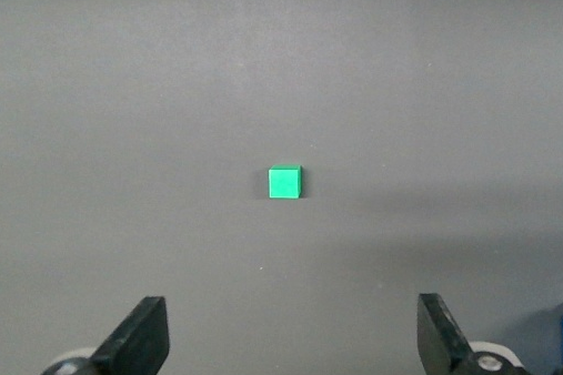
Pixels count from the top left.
what in-plane offset gets the end effector aligned with the green cube at <285, 181> in the wrist cam view
Round it.
That's 3 centimeters left and 0 centimeters up.
After going 60 centimeters forward, am I still short of the green cube at <285, 181>?
No.
